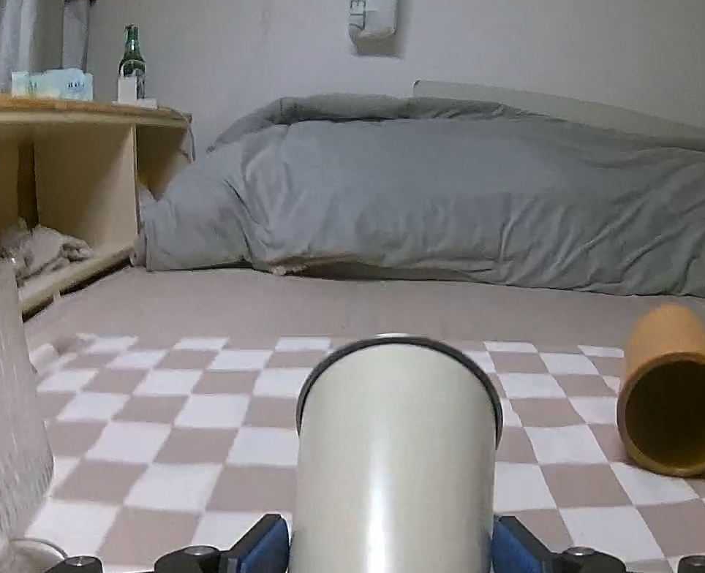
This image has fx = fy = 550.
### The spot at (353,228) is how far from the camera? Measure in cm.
96.0

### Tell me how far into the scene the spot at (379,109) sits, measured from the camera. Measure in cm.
123.6

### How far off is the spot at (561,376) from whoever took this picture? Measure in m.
0.366

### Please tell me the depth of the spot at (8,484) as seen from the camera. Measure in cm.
13.8

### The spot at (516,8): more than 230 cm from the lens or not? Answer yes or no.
no

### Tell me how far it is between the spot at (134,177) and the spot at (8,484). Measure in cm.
102.1

